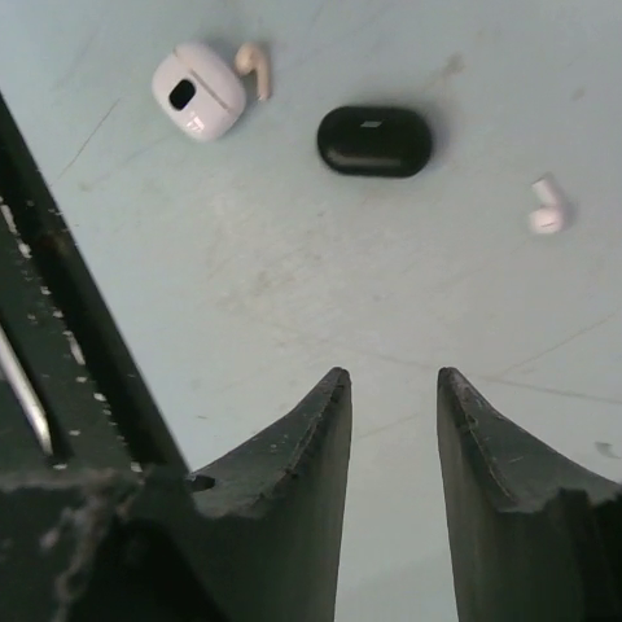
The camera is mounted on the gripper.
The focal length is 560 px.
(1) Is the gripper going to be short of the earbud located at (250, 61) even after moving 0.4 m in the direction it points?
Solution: No.
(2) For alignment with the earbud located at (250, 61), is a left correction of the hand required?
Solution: Yes.
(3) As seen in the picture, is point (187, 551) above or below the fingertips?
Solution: Below.
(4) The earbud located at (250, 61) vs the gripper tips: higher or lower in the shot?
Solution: Higher.
